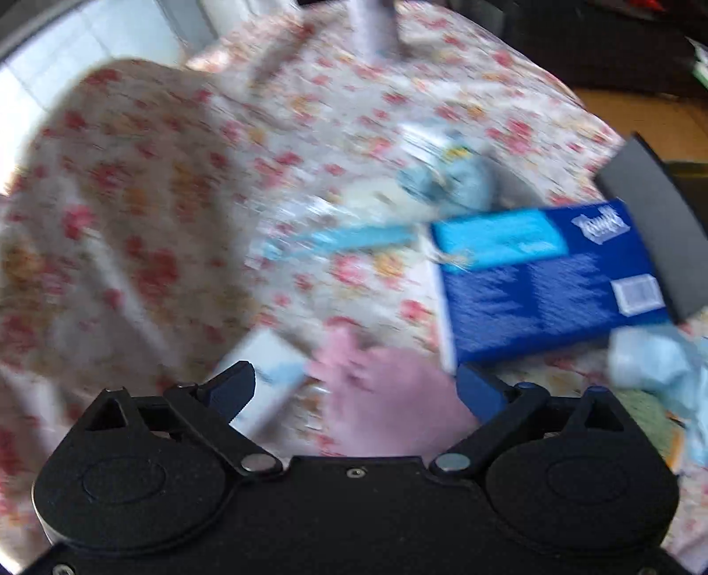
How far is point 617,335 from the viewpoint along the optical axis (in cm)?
13.3

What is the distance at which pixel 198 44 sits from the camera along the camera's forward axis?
0.849 meters

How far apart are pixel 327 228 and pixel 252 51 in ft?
1.261

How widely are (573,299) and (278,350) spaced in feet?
0.609

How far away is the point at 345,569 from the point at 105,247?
0.703 feet

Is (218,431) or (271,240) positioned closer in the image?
(218,431)

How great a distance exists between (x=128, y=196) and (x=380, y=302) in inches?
8.17

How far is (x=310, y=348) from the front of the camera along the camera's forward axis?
0.236 meters

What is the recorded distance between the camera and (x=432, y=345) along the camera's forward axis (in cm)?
21.9

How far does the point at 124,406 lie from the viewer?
0.226ft

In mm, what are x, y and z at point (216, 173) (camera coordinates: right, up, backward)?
(-145, 119, -305)

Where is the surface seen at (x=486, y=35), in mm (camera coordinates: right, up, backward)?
(208, 403, -381)

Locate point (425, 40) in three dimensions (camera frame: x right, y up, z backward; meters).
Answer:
(0.103, 0.369, -0.384)

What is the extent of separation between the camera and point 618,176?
208 mm

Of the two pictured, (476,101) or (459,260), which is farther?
(476,101)

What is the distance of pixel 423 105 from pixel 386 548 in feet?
1.230

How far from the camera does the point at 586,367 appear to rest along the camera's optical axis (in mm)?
184

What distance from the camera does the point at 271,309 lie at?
256 mm

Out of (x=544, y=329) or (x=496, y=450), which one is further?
(x=544, y=329)

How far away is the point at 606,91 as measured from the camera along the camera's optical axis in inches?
30.67

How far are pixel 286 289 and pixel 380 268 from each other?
76mm

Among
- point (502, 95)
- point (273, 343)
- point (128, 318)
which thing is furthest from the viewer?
point (502, 95)

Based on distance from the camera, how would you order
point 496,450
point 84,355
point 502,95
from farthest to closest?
point 502,95 > point 84,355 > point 496,450
